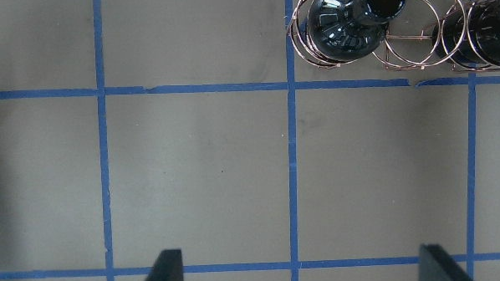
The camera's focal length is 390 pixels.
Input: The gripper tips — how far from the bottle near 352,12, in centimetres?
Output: 19.0
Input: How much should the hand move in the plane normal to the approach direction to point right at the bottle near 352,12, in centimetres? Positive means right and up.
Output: (4.9, 12.1)
